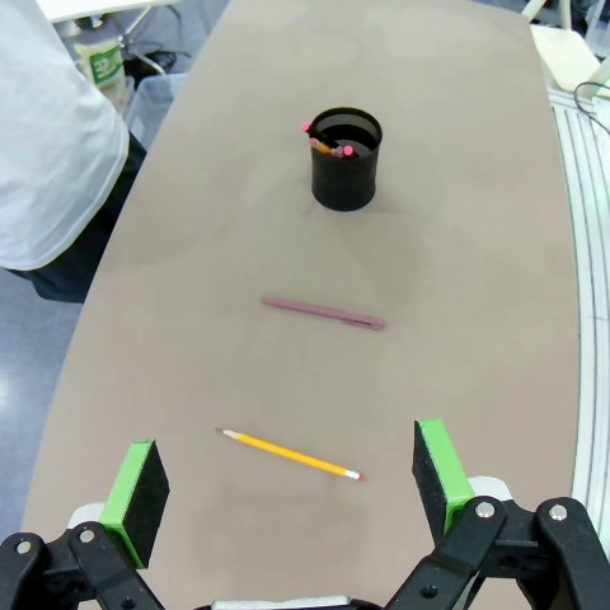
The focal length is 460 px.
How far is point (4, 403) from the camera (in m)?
1.508
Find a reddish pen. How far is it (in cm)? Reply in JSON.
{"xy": [286, 304], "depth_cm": 52.0}
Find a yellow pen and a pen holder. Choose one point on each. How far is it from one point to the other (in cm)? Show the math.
Yellow pen: at (242, 437), depth ≈ 46.6 cm
Pen holder: at (343, 187), depth ≈ 51.7 cm
Difference in the image plane ≈ 29.7 cm
Depth difference = 51.7 - 46.6 = 5.1 cm
Total distance = √(difference in the image plane² + depth difference²) = √(29.7² + 5.1²) = 30.1 cm
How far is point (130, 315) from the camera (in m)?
0.535
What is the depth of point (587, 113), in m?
0.754
